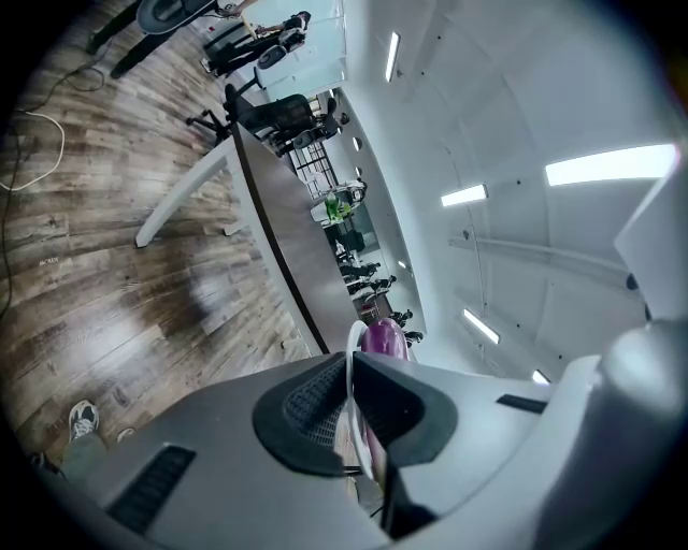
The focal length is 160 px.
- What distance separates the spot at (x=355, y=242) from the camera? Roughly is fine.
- That's 152 in.
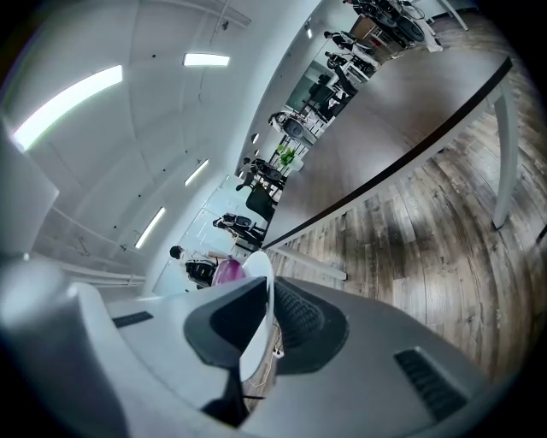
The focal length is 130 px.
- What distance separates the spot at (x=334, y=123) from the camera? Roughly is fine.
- That's 28 in.
